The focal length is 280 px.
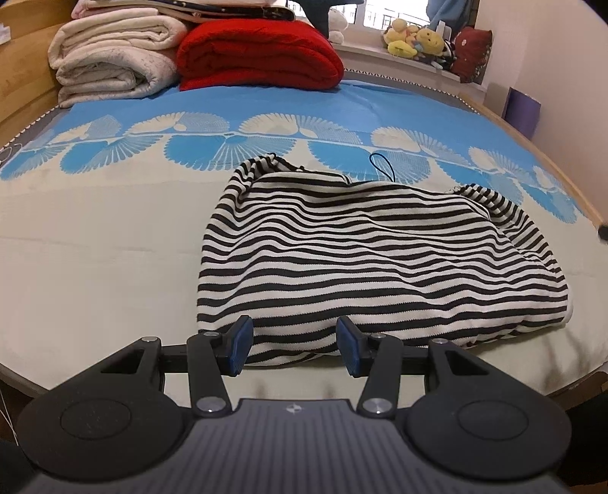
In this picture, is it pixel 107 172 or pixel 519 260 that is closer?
pixel 519 260

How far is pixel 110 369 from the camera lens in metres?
0.069

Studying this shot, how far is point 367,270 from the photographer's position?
0.847ft

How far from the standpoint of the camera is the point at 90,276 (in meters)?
0.279

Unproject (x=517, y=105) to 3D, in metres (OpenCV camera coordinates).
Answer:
(1.185, -0.797, 1.009)

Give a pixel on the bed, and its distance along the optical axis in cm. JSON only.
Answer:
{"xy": [95, 266], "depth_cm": 29.1}

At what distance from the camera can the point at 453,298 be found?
23.6cm

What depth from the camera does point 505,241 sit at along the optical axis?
334mm

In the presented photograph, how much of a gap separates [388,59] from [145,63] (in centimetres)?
116.1

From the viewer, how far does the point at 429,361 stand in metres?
0.082

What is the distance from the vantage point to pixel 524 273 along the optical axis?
27.6 cm

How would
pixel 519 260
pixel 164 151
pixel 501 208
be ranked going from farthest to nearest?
1. pixel 164 151
2. pixel 501 208
3. pixel 519 260

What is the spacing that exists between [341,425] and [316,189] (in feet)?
1.083

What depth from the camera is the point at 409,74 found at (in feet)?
4.001

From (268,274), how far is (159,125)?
577mm

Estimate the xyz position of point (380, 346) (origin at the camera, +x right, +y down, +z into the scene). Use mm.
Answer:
(29, 32, 91)

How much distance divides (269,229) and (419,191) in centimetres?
21.7
